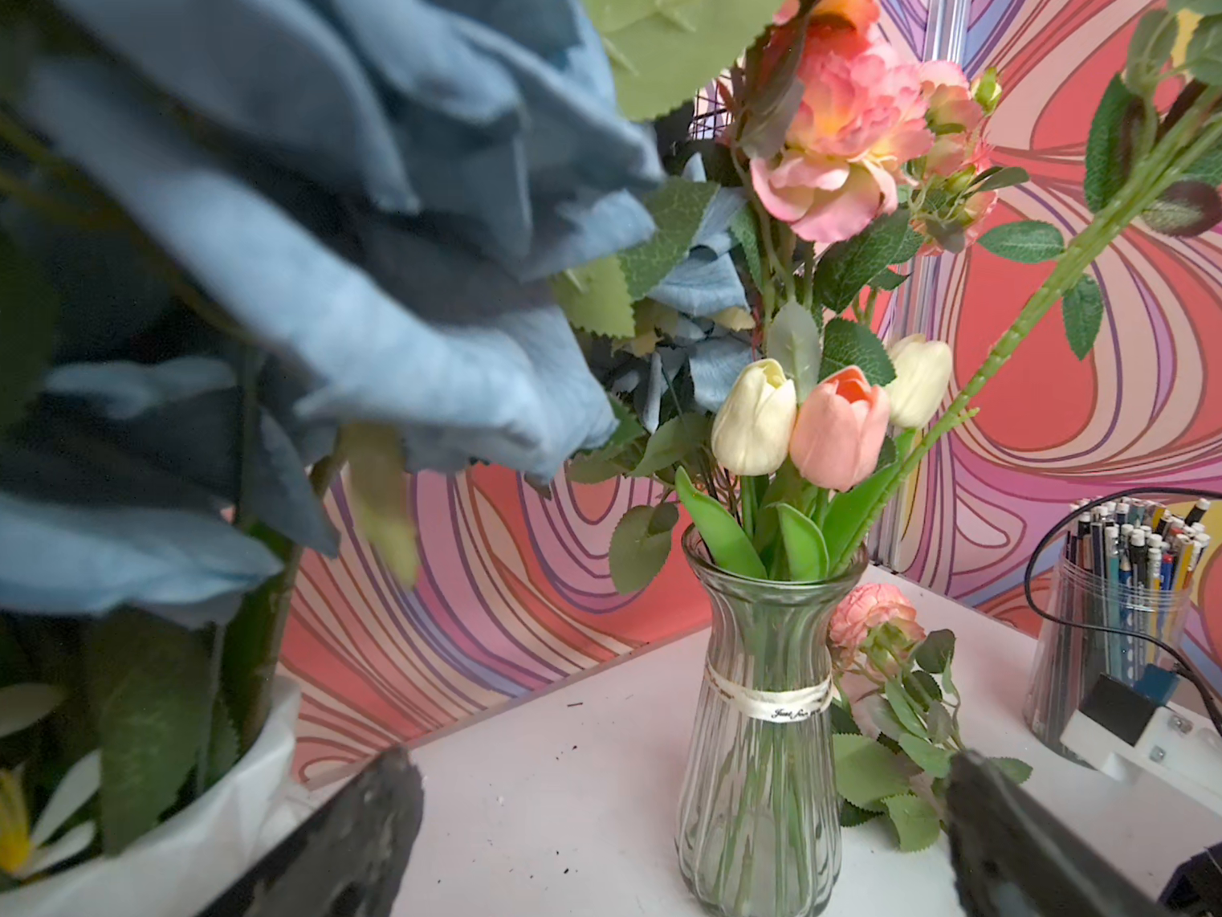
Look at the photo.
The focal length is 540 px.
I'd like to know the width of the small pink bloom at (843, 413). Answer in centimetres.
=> Around 3.1 centimetres across.
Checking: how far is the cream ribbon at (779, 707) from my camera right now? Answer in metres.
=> About 0.278 metres from the camera.
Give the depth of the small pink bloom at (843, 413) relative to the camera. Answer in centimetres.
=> Roughly 18.9 centimetres from the viewpoint.
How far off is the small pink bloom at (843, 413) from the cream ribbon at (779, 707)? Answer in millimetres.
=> That's roughly 160 millimetres.
